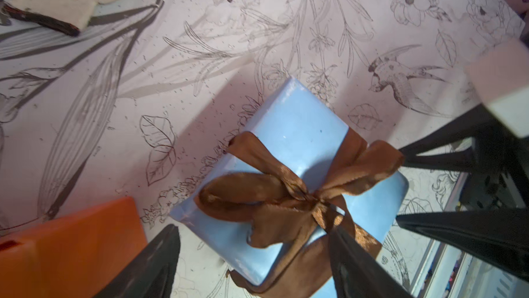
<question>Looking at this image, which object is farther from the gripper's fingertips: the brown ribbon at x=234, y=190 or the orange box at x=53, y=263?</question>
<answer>orange box</answer>
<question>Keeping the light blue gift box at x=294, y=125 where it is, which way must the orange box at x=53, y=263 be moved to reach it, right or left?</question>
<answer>right</answer>
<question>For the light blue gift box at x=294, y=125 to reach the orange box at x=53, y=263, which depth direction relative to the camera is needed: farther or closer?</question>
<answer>closer</answer>
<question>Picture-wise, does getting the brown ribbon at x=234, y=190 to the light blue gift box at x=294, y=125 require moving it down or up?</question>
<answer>up</answer>
